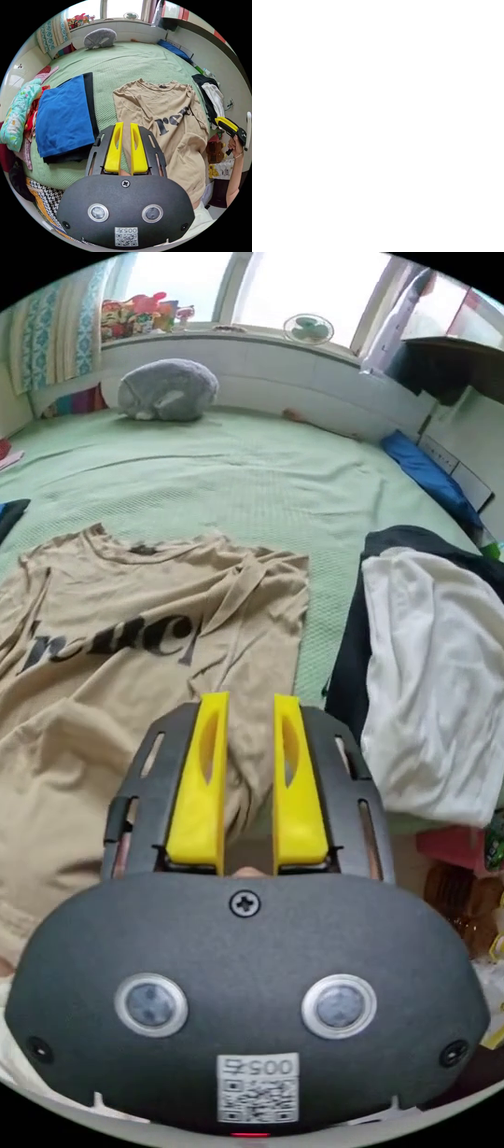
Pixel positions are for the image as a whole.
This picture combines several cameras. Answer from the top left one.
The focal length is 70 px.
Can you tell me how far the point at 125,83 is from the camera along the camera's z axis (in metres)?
0.314

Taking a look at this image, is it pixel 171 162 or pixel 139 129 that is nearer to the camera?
pixel 139 129

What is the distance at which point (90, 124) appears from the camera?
0.677 ft

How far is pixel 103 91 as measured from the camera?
0.288m

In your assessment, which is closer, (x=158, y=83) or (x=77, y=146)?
(x=77, y=146)

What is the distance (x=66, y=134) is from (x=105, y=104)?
0.174m

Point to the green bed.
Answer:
(123,60)

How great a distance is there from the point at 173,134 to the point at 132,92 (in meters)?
0.238

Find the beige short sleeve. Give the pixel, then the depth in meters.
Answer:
(168, 118), 0.270 meters

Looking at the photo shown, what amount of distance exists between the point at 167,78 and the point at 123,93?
0.310m

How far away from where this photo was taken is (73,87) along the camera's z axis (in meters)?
0.238

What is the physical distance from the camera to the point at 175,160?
22.4 cm

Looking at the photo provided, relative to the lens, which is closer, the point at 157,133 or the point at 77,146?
the point at 77,146

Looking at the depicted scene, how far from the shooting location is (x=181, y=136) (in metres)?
0.244

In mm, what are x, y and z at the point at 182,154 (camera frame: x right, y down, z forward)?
(220, 107, 232)

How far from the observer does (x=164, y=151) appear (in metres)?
0.234

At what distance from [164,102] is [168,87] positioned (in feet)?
0.376

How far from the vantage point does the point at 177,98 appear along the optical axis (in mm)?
300

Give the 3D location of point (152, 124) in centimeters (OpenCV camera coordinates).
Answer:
(9.1, -0.8, 25.7)
